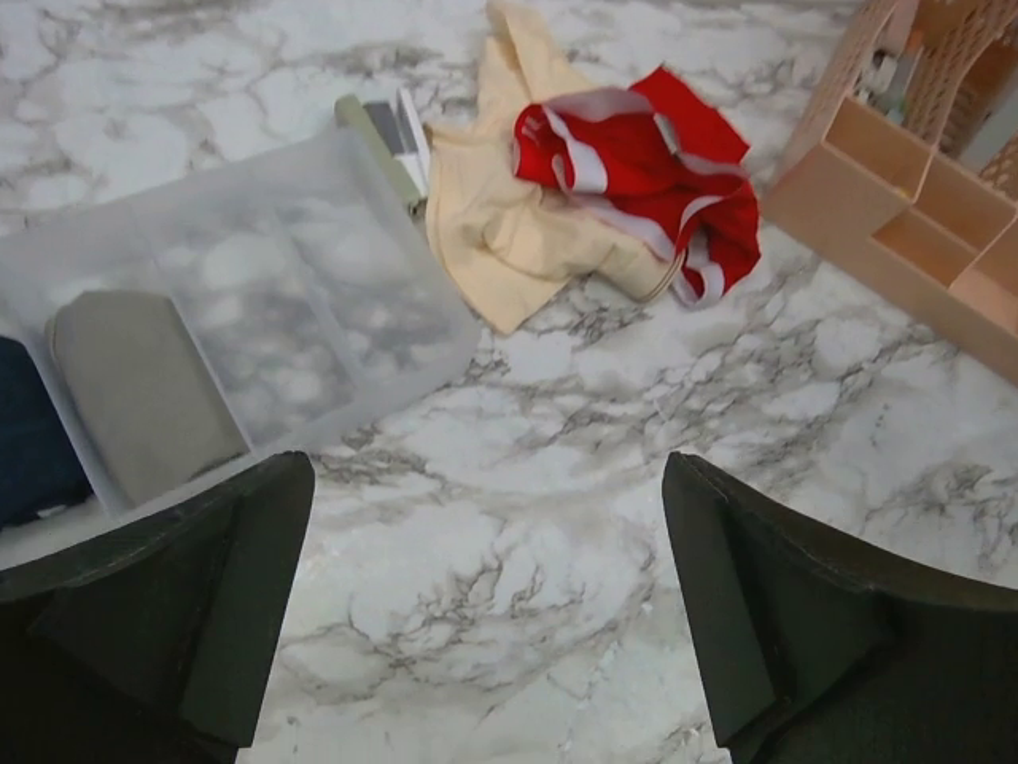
If the garment at column 153, row 413 were shoved to the left across the picture, would it head toward the edge or the middle? The edge
Would the test x < width / 2 evaluate to true for the garment at column 153, row 413? Yes
